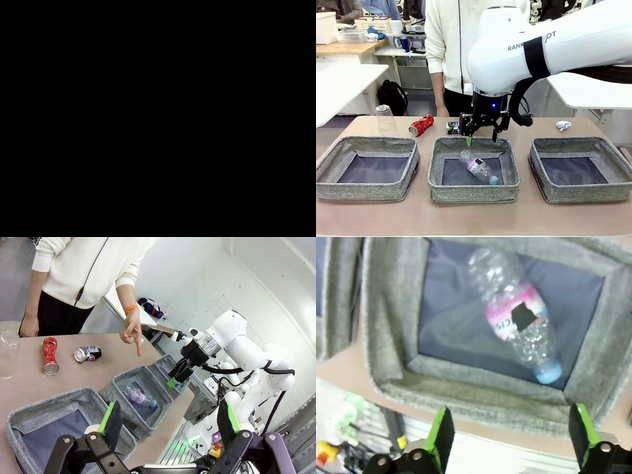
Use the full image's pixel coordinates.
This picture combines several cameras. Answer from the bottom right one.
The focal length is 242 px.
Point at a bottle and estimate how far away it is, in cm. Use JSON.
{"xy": [515, 318], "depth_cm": 24.1}
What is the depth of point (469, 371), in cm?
32.4
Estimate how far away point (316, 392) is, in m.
0.499
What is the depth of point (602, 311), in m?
0.269
